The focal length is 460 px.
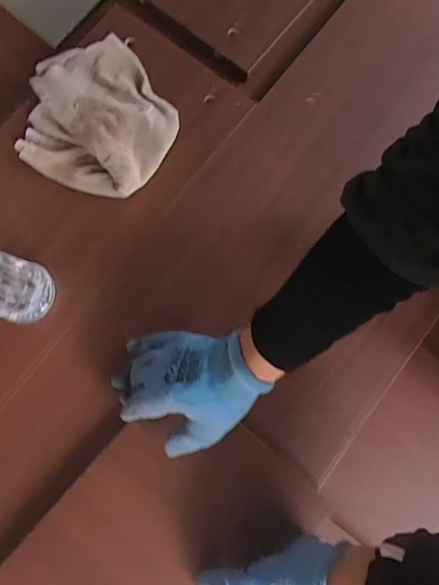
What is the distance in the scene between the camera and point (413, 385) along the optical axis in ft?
1.99

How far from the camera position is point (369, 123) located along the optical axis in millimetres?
559

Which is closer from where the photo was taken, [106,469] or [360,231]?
[360,231]

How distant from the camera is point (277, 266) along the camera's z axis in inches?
21.23

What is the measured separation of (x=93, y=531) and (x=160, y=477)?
85 mm

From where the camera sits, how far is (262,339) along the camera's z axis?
39.8 cm

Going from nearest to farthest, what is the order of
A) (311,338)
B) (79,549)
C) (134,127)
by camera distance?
(311,338) < (79,549) < (134,127)

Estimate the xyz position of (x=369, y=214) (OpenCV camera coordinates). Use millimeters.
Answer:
(101, -53, 308)

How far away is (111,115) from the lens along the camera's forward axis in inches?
21.35

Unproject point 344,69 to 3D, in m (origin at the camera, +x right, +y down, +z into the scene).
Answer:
(0.158, -0.283, 0.580)

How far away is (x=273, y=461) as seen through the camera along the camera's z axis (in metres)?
0.49

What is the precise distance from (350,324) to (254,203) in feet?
0.74

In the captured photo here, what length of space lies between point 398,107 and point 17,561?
66.3cm

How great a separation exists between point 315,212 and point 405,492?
1.294ft

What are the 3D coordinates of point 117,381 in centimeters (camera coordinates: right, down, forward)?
(-11.1, 9.7, 49.9)

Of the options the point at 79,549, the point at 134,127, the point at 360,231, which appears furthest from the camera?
the point at 134,127

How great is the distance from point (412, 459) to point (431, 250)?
422 mm

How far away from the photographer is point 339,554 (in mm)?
408

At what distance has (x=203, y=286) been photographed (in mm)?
543

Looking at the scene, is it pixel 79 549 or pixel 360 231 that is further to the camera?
pixel 79 549

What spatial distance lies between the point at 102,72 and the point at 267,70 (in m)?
0.23

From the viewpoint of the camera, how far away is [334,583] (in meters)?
0.38

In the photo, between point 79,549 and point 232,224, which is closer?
point 79,549
